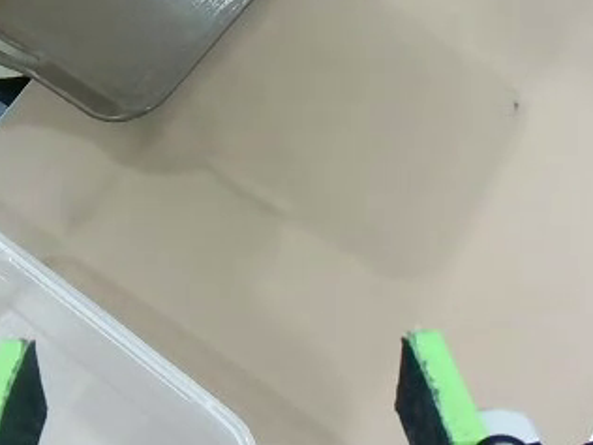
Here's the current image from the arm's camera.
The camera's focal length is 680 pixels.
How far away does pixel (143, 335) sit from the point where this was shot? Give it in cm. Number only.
53.3
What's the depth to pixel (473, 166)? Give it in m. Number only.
0.564
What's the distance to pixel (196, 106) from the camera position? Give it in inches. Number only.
23.4
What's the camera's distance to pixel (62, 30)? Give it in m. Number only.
0.437
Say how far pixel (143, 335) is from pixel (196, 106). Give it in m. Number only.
0.208
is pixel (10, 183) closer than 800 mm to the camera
Yes
